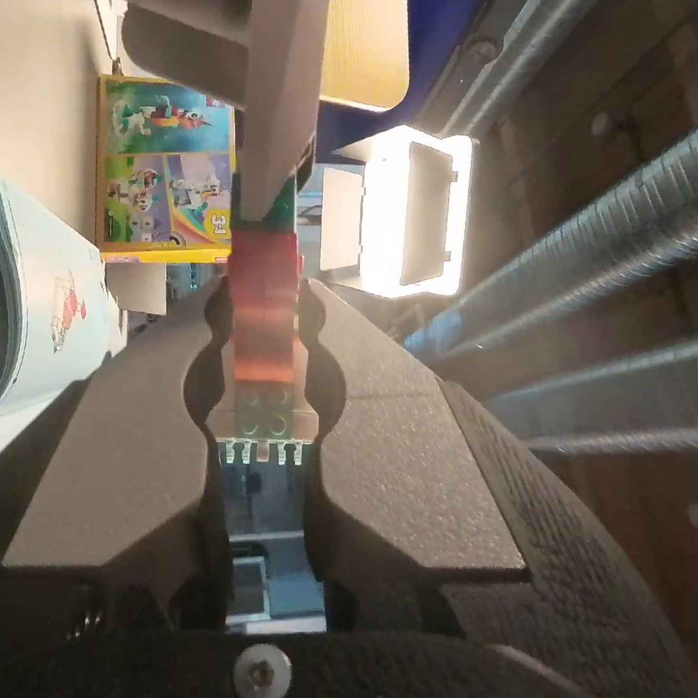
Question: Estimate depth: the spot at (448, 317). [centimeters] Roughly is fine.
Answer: 398

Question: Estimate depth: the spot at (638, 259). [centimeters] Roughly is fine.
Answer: 239

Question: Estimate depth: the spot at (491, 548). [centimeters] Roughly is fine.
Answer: 7

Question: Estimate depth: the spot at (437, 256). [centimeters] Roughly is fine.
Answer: 69

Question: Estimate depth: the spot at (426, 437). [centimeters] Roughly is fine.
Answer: 9

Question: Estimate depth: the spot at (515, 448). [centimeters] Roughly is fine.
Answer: 9

